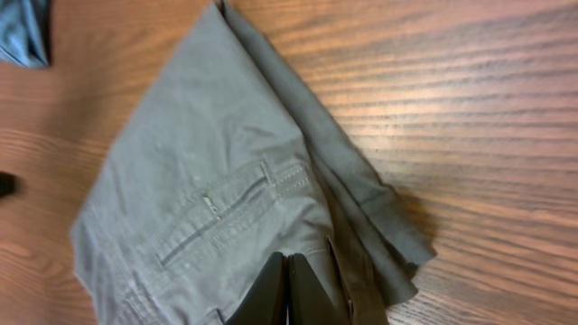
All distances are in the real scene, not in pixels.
<question>Estimate the distance that separates pixel column 418, row 52 and pixel column 496, row 76.</question>
<answer>48 mm</answer>
<question>Can you tell if pixel column 243, row 187 is more than 500 mm away from the camera? Return a boolean.</question>
<answer>False</answer>
<question>Which lies at the greater depth: pixel column 440, row 210 or pixel column 134, row 65?</question>
<answer>Pixel column 134, row 65</answer>
<question>Give me the depth of pixel column 418, row 52.</question>
<answer>193 mm</answer>
<question>What's the depth of pixel column 496, row 76 in this frame?</question>
<answer>176 mm</answer>
